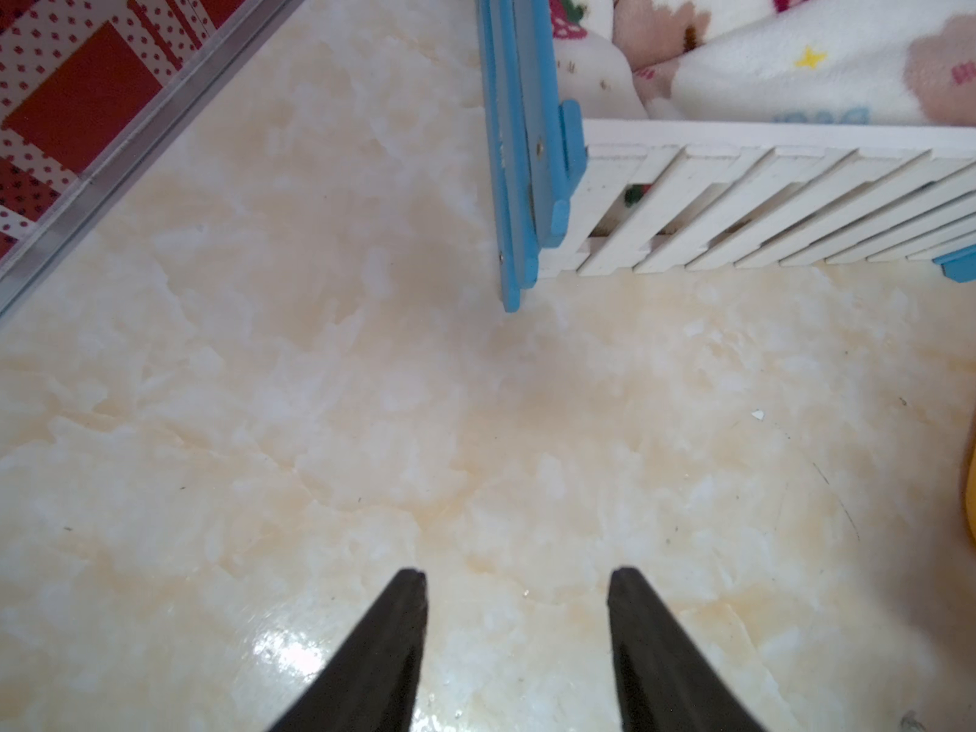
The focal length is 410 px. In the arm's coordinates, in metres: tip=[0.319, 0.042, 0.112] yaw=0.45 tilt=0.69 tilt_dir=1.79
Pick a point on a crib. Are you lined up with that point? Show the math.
Crib: pixel (753, 194)
Going straight down, the gripper lands at: (472, 519)
Error right in the picture ≈ 0.095 m
Error up in the picture ≈ 0.118 m
Picture right, in the arm's axes = (cos(yaw), sin(yaw)) = (cos(0.45), sin(0.45)) = (0.900, 0.435)
Picture up, in the arm's axes = (-sin(yaw), cos(yaw)) = (-0.435, 0.900)
Move = error right * picture right + error up * picture up = 0.095 * (0.900, 0.435) + 0.118 * (-0.435, 0.900) = (0.034, 0.148) m
Goal = tip + move = (0.319, 0.042) + (0.034, 0.148) = (0.353, 0.190) m
Distance to move = sqrt(0.034^2 + 0.148^2) = 0.152 m
Lined up (within 0.02 m)? 0.152 >= 0.02, so no
